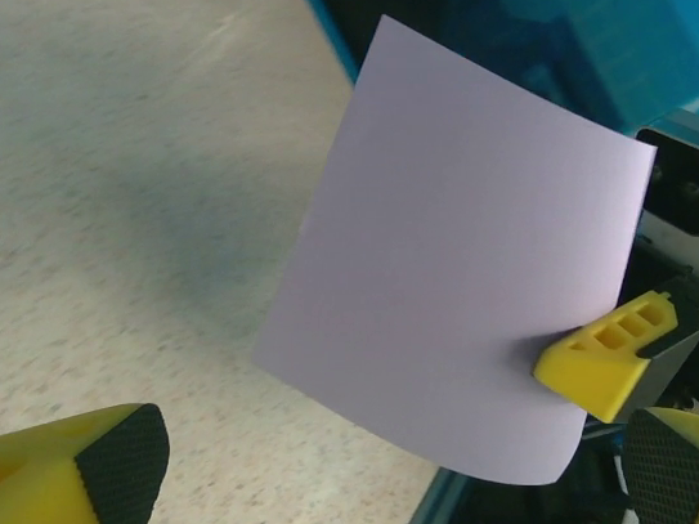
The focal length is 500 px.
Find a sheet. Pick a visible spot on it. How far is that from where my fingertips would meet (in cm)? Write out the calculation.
Where the fingertips would meet: pixel (392, 431), depth ≈ 9.3 cm
Sheet: pixel (451, 249), depth ≈ 18.6 cm
Forward = object depth − fingertip depth = 18.6 − 9.3 = 9.3 cm
Right of the fingertips ≈ 2.3 cm
Down from the fingertips ≈ -3.4 cm
Total distance = √(forward² + right² + down²) = √(9.3² + 2.3² + (-3.4)²) = 10.2 cm
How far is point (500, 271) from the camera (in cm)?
18.8
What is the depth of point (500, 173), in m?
0.176
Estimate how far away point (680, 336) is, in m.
0.197
